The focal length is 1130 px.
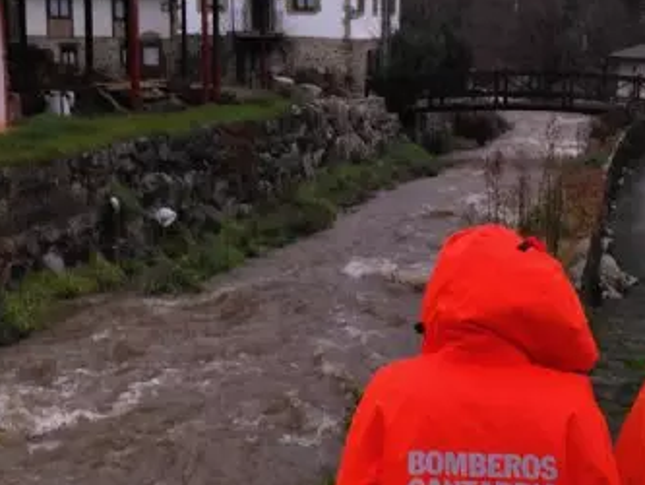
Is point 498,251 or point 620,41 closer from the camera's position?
point 498,251

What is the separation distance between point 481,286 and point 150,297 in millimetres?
14323

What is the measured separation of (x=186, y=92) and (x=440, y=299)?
22.3 meters

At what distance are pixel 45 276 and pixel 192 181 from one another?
4.94 meters

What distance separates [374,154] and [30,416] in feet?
67.3

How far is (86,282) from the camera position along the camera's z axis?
16939mm

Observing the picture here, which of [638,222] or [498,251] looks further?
[638,222]

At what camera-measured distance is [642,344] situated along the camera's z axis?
9.22 meters

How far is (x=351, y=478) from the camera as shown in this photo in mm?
3037

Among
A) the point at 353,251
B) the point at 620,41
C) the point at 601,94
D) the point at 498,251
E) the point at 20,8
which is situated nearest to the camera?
the point at 498,251

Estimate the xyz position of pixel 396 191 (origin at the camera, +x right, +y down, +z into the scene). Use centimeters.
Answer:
(183, -128, 2811)

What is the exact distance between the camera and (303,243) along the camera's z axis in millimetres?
21376

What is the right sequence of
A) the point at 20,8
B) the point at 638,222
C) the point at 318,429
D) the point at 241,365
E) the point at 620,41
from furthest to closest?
the point at 620,41 > the point at 20,8 > the point at 638,222 > the point at 241,365 > the point at 318,429

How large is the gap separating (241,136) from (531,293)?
66.6 feet

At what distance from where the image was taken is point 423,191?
91.7ft

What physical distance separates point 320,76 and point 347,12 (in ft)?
12.9

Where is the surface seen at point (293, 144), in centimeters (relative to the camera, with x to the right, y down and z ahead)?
(-65, -220, 2558)

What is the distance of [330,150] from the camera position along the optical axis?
93.3ft

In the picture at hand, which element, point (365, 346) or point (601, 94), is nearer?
point (365, 346)

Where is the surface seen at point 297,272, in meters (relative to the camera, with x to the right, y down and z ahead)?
(-0.41, 0.49, 18.69)

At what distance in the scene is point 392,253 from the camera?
20.0m

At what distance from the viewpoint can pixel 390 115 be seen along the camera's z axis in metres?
34.7

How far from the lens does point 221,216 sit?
2144 centimetres
